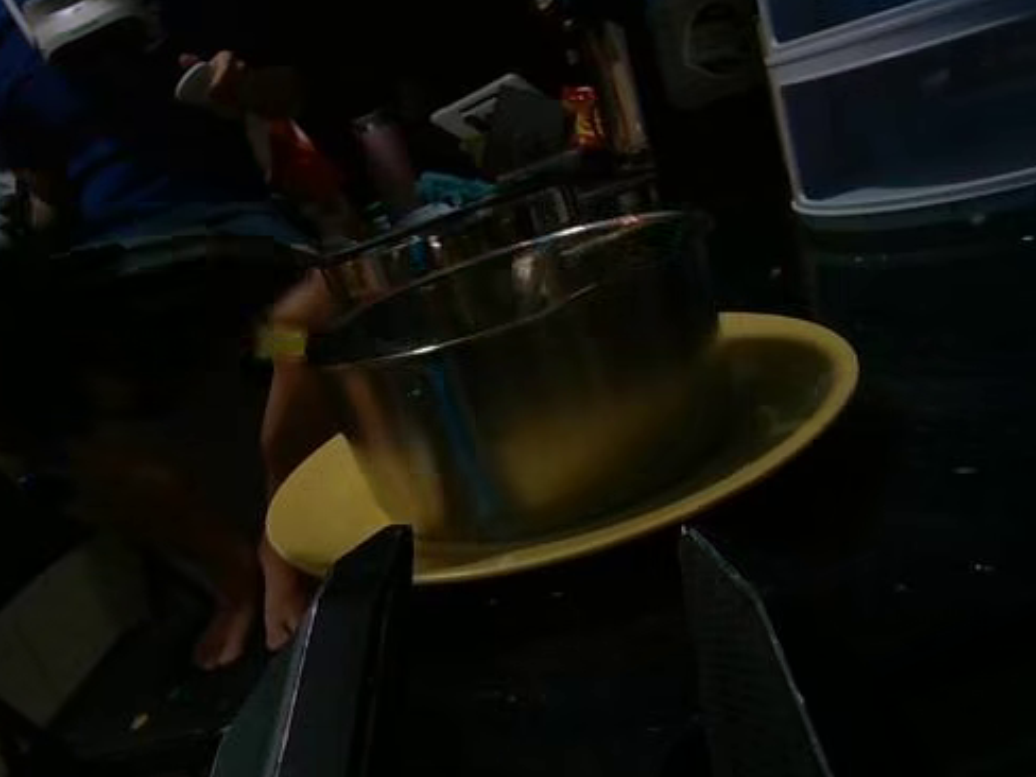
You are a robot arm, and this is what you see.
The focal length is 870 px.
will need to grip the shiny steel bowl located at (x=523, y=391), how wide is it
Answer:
12 cm
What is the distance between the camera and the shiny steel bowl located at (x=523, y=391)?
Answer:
24 cm
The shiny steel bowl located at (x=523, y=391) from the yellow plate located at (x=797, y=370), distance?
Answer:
10 cm
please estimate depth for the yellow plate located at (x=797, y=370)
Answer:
28 cm
